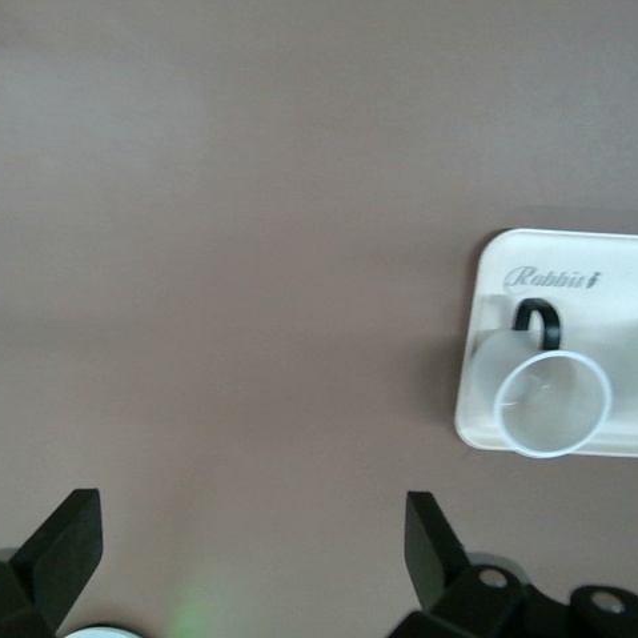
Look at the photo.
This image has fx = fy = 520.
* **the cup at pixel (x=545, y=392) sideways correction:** right 26.7 centimeters
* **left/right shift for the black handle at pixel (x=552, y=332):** right 22.7 centimeters
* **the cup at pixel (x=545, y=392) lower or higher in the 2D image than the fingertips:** higher
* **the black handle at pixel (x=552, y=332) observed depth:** 41.8 centimeters
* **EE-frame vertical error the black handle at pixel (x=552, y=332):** up 3.3 centimeters
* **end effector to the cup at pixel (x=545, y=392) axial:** 34.3 centimeters
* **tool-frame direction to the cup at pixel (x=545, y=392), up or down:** down
